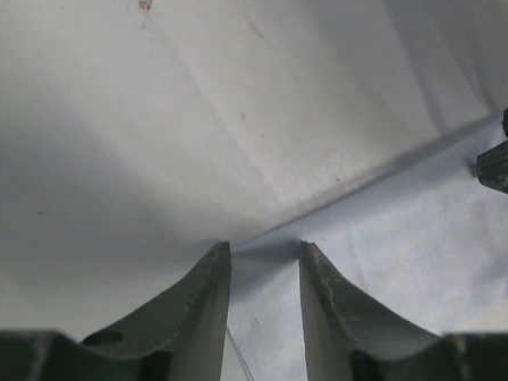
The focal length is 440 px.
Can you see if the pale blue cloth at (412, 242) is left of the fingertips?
No
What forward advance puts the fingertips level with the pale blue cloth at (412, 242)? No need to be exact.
Estimated 9 millimeters.
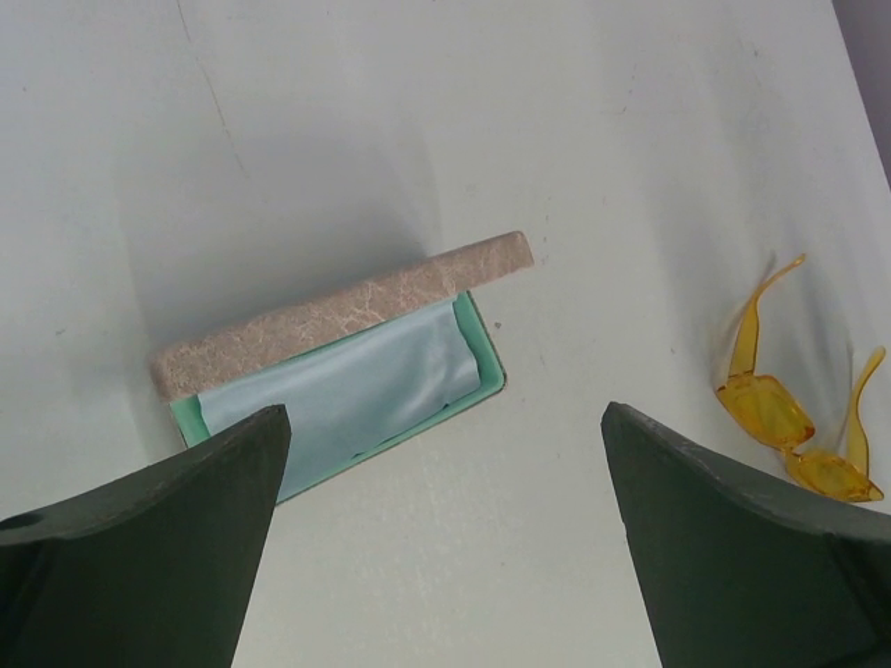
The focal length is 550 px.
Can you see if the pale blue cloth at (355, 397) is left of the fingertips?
Yes
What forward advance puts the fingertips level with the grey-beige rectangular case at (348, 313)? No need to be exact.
Estimated 52 millimeters.
